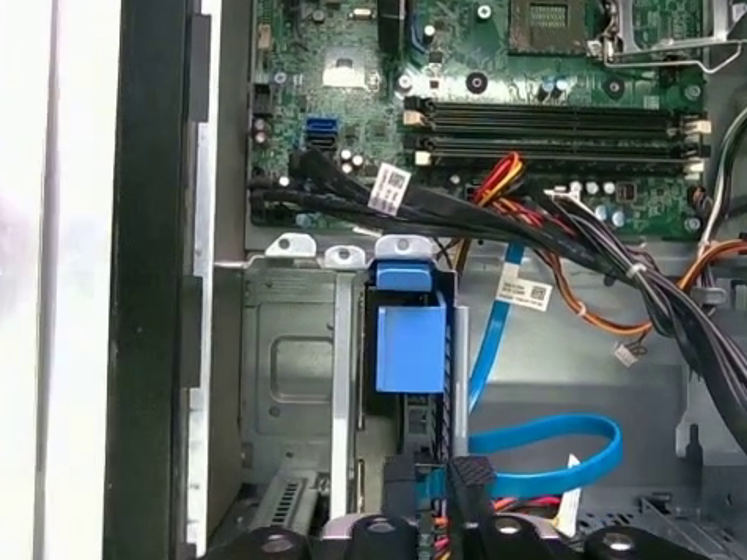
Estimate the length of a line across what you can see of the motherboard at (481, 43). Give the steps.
Real size ≈ 22.0 cm
Edges: (255, 36), (677, 50)
Size in pixels = √((677 - 255)² + (50 - 36)²) = 422 px
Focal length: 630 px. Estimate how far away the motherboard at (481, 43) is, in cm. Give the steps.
Depth = focal length · real size / size in pixels = 630 · 22.0 / 422 = 32.8 cm
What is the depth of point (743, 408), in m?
0.23
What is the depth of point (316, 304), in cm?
34.4
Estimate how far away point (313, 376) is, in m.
0.34
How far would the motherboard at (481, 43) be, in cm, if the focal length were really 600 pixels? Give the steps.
Depth = focal length · real size / size in pixels = 600 · 22.0 / 422 = 31.3 cm
